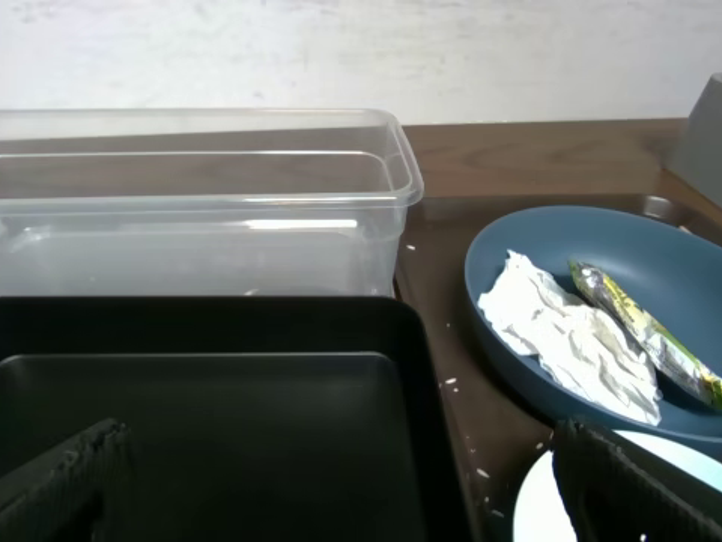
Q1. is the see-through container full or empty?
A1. it looks empty

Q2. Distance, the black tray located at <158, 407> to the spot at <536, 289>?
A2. 248 mm

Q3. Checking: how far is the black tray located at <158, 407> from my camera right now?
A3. 270 mm

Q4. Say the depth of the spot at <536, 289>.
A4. 333 mm

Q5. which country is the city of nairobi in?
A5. kenya

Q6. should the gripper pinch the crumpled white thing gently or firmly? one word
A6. gently

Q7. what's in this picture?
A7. a clear plastic container and a black tray sit beside a blue dish holding a crumpled white tissue and a shiny wrapper, with part of a white round dish in front.

